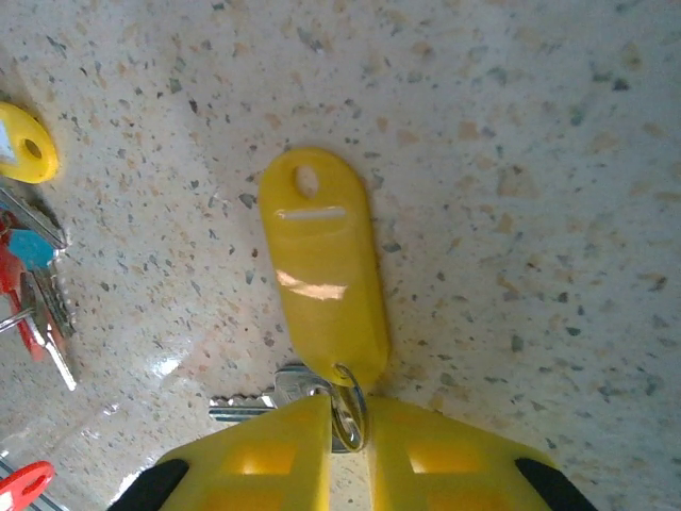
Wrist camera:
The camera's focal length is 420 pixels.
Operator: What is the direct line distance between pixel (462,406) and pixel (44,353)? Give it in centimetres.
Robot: 17.5
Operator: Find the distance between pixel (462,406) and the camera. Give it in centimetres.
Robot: 7.9
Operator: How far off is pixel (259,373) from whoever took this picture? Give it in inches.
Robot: 4.2
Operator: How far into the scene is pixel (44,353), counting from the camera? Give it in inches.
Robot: 6.8
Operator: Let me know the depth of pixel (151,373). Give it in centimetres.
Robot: 13.4
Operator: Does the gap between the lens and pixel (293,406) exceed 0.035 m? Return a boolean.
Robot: true
